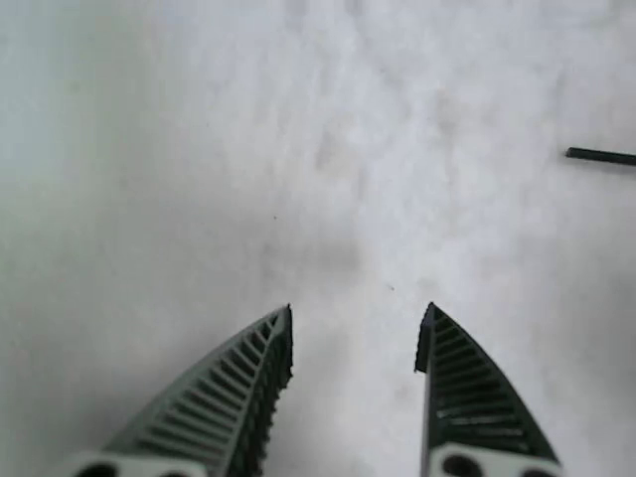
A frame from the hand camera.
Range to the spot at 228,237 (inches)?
Somewhere near 5.6 inches.
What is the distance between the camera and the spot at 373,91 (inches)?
Approximately 5.3 inches.
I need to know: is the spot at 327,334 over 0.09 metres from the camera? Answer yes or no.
yes
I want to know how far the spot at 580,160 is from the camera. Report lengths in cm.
Roughly 13.0 centimetres.
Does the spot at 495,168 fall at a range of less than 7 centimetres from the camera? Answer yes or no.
no
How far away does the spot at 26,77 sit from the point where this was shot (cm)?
About 14.7 centimetres.
